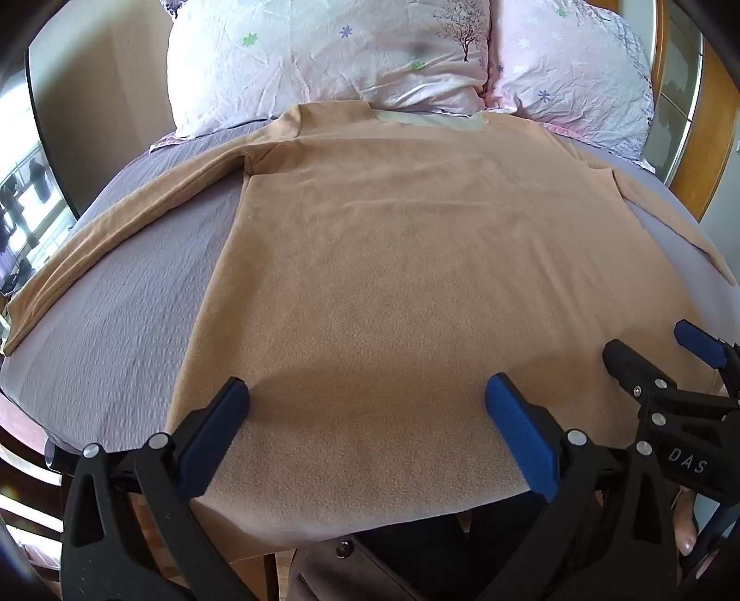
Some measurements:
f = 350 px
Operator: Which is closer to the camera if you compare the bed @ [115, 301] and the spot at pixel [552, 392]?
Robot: The spot at pixel [552, 392].
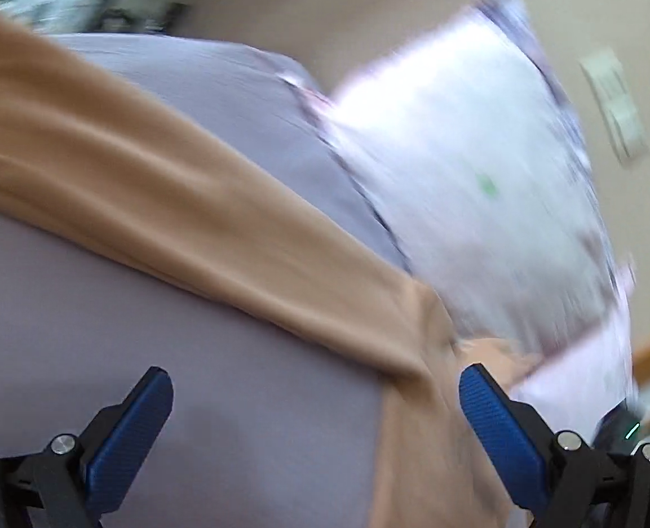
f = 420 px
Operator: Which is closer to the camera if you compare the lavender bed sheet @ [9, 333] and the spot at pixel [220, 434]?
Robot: The lavender bed sheet @ [9, 333].
